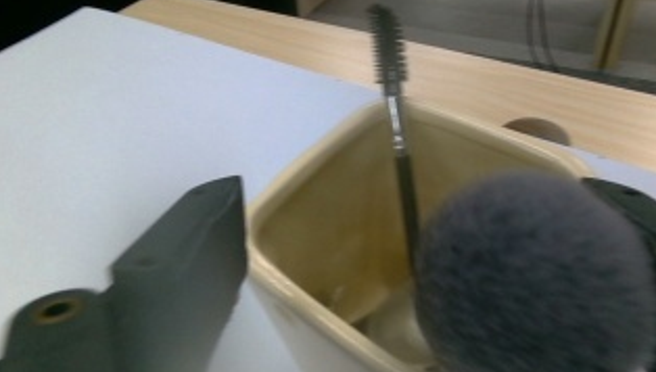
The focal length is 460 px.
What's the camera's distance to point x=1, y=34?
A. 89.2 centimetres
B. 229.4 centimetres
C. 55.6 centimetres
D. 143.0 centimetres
A. 89.2 centimetres
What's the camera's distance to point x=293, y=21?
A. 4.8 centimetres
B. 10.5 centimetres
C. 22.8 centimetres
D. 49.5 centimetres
D. 49.5 centimetres
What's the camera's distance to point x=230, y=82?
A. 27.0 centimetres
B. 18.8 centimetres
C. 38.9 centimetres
C. 38.9 centimetres
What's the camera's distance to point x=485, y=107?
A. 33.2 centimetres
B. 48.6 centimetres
A. 33.2 centimetres
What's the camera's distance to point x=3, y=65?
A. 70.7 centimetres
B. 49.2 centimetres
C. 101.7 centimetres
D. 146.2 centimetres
B. 49.2 centimetres
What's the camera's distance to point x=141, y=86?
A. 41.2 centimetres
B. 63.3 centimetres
A. 41.2 centimetres
